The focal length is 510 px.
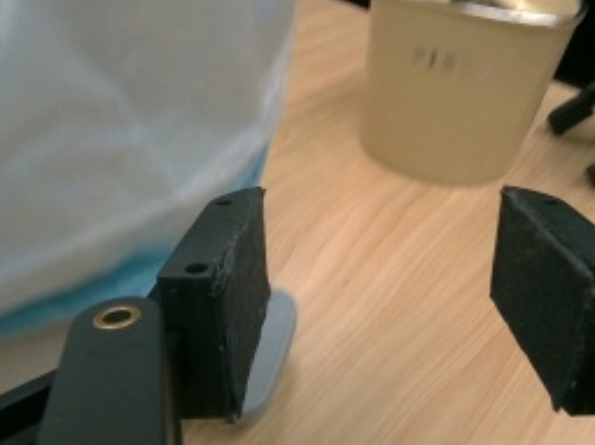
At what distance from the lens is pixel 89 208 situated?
0.109 m

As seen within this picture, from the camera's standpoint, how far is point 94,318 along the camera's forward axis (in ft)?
0.253

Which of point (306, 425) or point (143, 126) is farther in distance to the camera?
point (306, 425)

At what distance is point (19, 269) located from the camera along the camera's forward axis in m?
0.104

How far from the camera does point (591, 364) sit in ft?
0.254

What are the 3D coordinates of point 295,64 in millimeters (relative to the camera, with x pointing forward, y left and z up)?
(534, 1, 164)

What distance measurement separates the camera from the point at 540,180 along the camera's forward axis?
0.394 metres

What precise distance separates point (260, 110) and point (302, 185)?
232 millimetres

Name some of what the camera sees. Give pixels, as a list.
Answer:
- thin plastic liner (64, 138)

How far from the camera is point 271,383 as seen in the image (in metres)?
0.217

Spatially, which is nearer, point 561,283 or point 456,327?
point 561,283

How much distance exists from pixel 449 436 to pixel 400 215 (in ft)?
0.533

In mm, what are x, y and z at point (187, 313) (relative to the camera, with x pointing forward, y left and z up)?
(80, 17, -14)

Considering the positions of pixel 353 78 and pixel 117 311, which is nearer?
pixel 117 311

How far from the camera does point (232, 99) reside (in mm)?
129

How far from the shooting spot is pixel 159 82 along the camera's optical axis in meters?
0.111

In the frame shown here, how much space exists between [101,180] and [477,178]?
322mm

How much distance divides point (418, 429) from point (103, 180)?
0.191 metres
